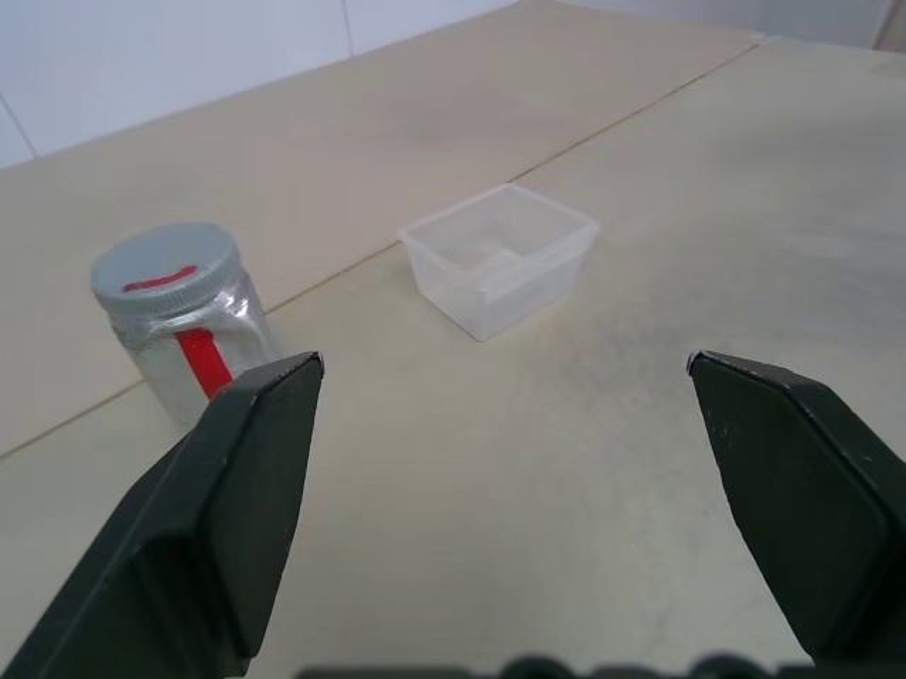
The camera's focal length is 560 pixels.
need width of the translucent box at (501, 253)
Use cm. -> Roughly 10.4 centimeters.
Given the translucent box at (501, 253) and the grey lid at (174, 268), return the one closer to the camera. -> The grey lid is closer to the camera.
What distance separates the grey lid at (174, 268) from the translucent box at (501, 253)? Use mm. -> Somewhere around 206 millimeters.
